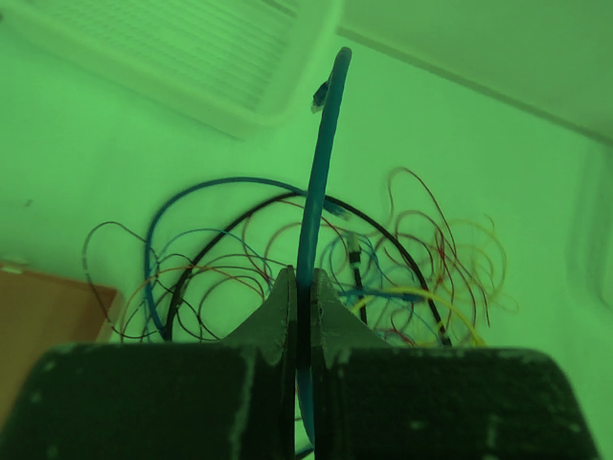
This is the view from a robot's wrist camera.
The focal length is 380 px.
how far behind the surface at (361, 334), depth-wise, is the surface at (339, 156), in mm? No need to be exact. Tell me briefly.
Something like 418 mm.

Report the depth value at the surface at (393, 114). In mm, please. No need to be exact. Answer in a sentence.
The depth is 554 mm.

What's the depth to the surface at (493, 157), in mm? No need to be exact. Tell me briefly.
595 mm.

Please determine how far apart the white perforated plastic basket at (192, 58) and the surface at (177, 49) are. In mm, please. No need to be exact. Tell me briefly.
Around 21 mm, point to point.

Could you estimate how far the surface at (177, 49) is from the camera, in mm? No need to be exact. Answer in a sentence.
Its depth is about 466 mm.

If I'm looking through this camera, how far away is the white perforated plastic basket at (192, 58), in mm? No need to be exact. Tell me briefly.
About 469 mm.

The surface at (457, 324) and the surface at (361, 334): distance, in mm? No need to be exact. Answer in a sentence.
It comes to 446 mm.

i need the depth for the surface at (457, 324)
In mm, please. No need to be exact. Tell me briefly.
About 481 mm.

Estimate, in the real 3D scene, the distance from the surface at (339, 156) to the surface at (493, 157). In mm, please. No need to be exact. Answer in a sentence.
The distance is about 272 mm.

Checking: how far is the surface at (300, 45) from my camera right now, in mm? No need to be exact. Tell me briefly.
Around 481 mm.

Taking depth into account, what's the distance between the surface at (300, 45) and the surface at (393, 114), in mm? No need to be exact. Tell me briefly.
168 mm

